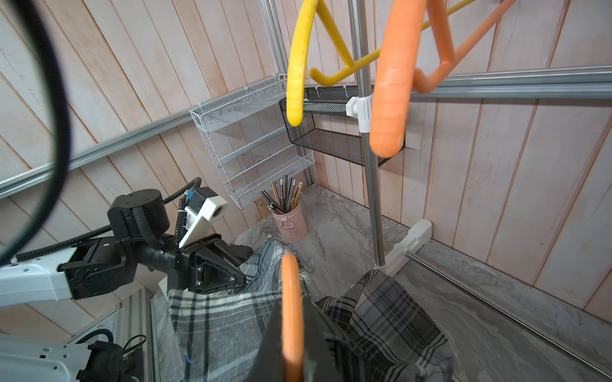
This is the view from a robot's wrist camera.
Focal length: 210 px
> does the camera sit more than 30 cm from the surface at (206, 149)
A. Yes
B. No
A.
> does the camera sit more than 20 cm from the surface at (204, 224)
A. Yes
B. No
A.
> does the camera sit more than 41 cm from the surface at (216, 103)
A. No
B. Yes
B.
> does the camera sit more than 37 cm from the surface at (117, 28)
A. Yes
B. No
A.
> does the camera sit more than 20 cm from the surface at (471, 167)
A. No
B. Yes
B.
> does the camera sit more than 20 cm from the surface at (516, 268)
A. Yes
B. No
A.
